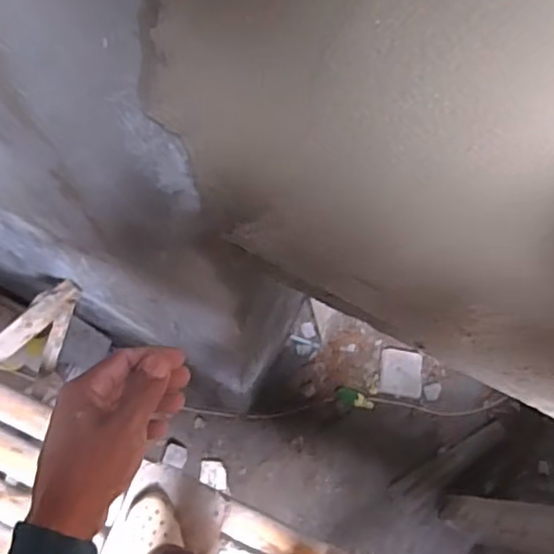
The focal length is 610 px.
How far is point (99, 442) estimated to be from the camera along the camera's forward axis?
0.385 m

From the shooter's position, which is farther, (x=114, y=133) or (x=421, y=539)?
(x=421, y=539)

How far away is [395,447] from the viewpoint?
2.664m

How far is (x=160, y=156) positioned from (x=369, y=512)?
240.3 cm

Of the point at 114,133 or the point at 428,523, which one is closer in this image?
the point at 114,133

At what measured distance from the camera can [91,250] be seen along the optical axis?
3.500ft

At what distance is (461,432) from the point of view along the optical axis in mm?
2599

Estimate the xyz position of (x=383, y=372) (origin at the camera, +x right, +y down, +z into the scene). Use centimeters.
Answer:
(46.5, 41.9, 268.0)

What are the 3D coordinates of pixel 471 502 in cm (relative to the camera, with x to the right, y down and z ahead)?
(77.4, 89.6, 243.3)

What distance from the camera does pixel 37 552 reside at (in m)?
0.348

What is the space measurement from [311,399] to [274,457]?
29.4 cm

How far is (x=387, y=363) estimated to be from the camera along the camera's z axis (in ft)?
8.784

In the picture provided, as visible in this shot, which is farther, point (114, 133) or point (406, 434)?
point (406, 434)

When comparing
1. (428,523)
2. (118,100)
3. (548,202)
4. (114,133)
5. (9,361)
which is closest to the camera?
(548,202)

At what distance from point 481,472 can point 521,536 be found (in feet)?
1.052

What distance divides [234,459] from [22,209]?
1.778m

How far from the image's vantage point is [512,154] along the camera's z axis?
0.327 meters

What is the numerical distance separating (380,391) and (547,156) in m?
2.447

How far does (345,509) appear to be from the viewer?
103.25 inches

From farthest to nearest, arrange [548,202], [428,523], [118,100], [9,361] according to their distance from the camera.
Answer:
[428,523]
[9,361]
[118,100]
[548,202]

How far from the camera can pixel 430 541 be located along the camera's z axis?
2485mm

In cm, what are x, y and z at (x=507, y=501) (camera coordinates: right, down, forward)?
(86.6, 84.6, 230.9)

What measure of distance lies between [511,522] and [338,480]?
27.61 inches
